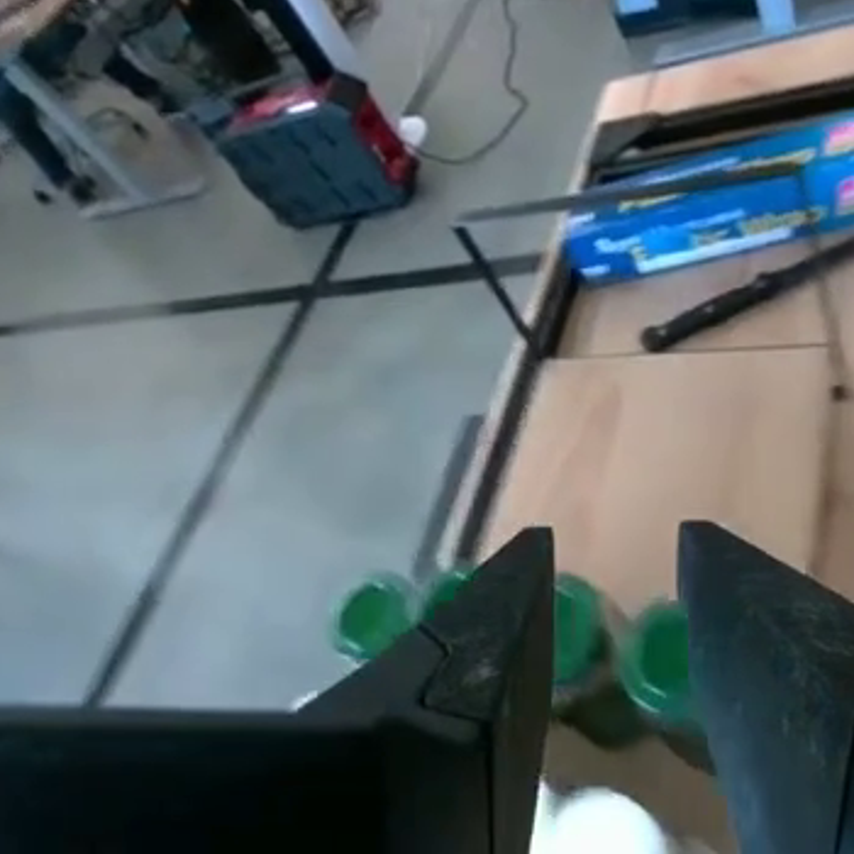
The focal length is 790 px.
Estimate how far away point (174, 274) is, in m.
2.904
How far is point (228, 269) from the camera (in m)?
2.751
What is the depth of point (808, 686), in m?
0.065
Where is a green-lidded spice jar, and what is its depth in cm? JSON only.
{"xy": [372, 620], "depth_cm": 35.8}
